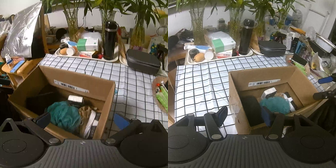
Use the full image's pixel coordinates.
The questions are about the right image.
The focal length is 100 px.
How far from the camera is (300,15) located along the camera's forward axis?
1066 millimetres

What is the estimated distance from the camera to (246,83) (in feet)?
0.96

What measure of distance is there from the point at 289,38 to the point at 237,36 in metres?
0.44

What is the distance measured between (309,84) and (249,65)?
35.3 cm

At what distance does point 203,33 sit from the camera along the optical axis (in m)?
0.53

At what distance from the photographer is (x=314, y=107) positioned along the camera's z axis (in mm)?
259

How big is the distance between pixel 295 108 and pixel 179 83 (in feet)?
1.74

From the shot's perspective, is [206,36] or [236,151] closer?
[236,151]

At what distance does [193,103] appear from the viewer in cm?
31.9

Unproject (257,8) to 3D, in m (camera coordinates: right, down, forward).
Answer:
(0.059, -0.575, 0.563)

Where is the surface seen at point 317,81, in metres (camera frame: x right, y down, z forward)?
(0.504, -0.020, 0.611)

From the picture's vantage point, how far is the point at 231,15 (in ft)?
1.66

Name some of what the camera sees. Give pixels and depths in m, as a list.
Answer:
- checked cloth [204, 82]: 0.402 m

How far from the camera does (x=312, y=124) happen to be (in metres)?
0.07

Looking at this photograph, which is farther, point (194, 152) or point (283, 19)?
point (283, 19)

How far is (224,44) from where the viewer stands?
50.7 centimetres

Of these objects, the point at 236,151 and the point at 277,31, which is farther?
the point at 277,31

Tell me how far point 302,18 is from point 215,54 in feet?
4.67
